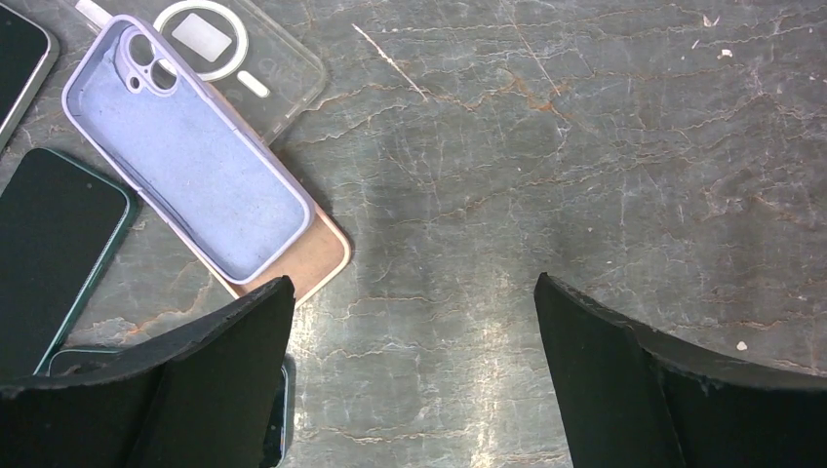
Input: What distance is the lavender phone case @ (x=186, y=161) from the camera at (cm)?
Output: 24.6 cm
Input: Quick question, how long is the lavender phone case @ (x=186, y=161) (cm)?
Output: 15.2 cm
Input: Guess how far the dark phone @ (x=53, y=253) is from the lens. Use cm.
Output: 25.5 cm
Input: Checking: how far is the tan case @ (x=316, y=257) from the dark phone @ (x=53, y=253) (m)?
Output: 0.159 m
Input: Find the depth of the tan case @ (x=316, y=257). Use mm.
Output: 270 mm
